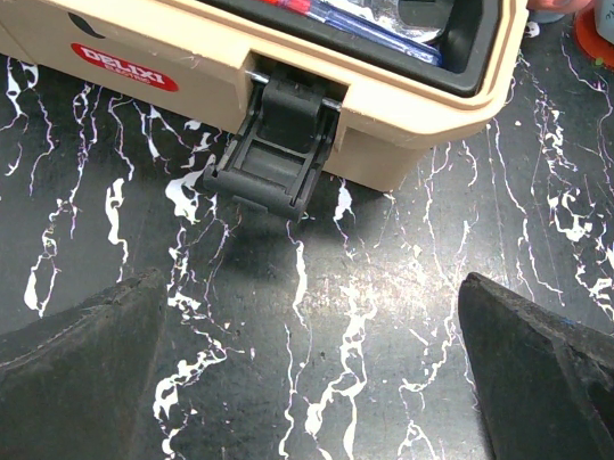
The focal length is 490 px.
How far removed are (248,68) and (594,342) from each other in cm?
19.6

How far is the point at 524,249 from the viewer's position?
1.275 ft

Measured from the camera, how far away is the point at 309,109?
242 mm

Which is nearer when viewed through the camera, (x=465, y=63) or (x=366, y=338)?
(x=465, y=63)

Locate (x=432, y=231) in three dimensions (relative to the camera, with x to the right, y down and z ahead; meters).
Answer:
(0.100, 0.001, 0.389)

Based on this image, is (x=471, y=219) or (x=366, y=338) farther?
(x=471, y=219)

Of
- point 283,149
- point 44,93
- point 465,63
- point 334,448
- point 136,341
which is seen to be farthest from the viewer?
point 44,93

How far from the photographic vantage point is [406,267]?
38.1 centimetres

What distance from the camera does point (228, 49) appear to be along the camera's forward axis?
0.231 m

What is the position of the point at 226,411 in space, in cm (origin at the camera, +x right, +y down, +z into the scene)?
(-5.7, 12.9, 35.1)

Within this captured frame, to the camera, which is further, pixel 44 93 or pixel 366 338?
pixel 44 93

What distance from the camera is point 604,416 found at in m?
0.075

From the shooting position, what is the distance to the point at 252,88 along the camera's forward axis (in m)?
0.255

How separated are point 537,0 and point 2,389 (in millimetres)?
473

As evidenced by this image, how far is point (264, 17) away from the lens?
9.37 inches

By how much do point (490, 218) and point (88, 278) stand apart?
31.5 cm

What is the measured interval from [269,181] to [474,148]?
0.238 metres

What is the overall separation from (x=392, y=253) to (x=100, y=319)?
299 mm

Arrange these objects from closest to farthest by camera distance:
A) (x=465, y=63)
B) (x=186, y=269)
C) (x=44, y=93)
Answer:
(x=465, y=63), (x=186, y=269), (x=44, y=93)

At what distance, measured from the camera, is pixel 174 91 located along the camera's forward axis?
34.9 centimetres

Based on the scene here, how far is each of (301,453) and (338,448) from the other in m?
0.027

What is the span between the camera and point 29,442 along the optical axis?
0.080m

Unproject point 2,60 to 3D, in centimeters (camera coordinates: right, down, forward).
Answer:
(-25.2, -14.0, 40.9)
